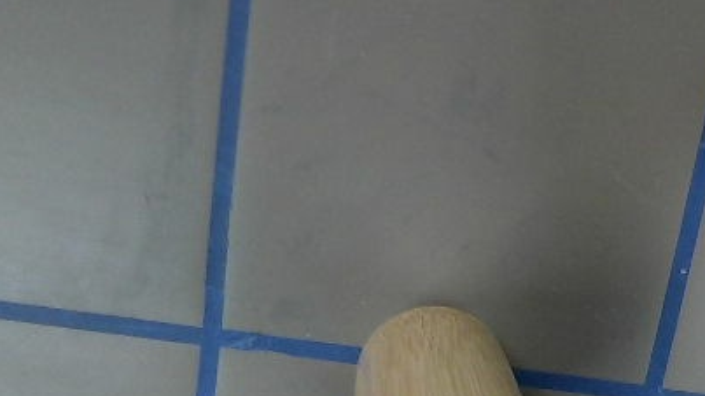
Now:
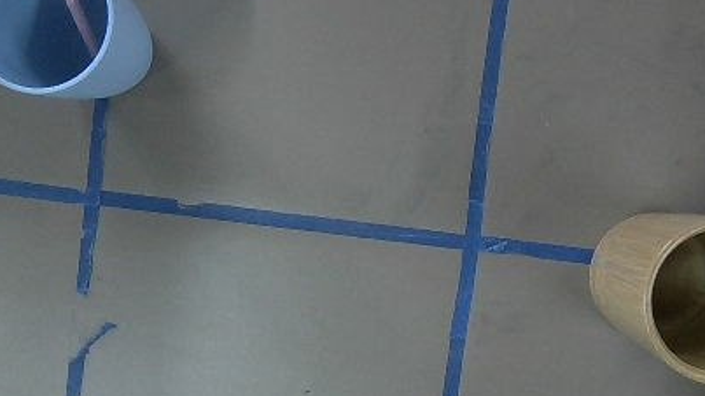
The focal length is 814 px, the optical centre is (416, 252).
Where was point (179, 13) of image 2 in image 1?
hidden
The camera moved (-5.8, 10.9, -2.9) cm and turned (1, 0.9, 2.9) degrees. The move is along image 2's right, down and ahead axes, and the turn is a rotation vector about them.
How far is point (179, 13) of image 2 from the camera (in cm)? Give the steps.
In image 1: hidden, so can't triangulate
Depth by eye: about 51.4 cm
